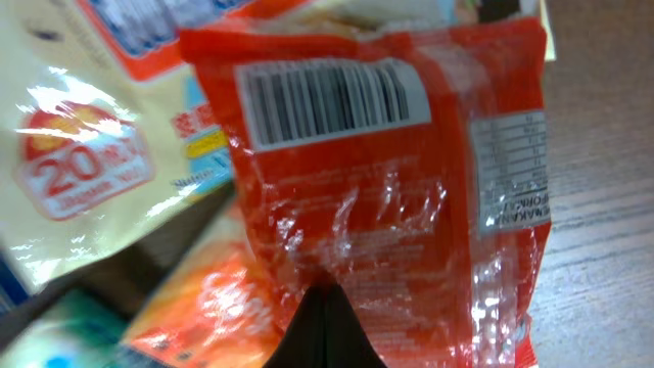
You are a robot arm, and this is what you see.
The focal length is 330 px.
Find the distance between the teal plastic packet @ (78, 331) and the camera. Roughly 11.4 cm from the viewpoint.
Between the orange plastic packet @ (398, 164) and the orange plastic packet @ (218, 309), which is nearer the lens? The orange plastic packet @ (398, 164) sits closer.
